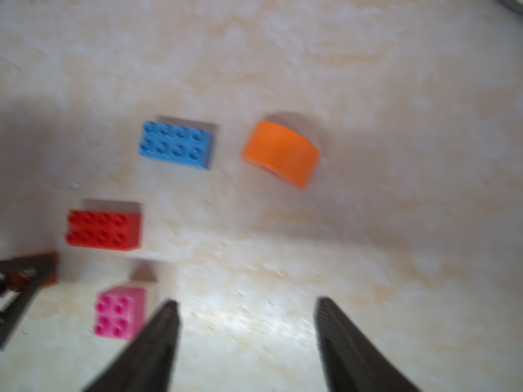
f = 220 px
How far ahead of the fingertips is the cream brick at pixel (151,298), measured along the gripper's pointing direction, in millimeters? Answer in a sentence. The remaining forward travel before the fingers are even with the cream brick at pixel (151,298) is 78 mm.
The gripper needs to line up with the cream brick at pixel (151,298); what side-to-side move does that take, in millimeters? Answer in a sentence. The lateral offset of the cream brick at pixel (151,298) from the gripper fingertips is 88 mm left.
